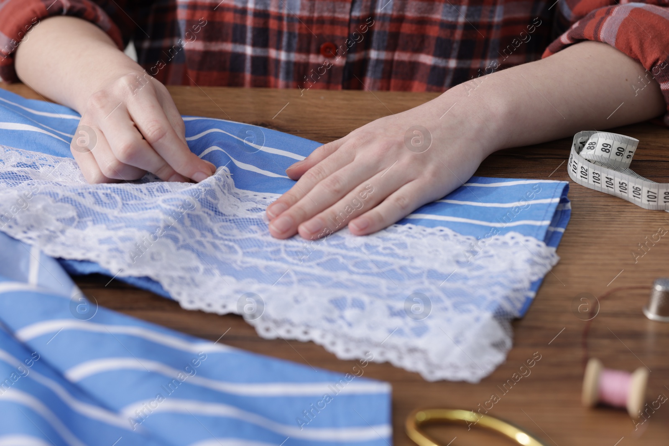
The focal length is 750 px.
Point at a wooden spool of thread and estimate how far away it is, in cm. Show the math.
Position in the image: (615, 387)
Edge pixels: (583, 379), (645, 394)
Span in pixels = √((645 - 583)² + (394 - 379)²) = 64 px
True span ≈ 3.7 cm
Distance from the camera = focal length × true span / span in pixels = 750 × 3.7 / 64 = 43.4 cm
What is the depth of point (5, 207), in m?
0.540
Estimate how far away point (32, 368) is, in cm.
45.0
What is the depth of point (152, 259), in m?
0.512
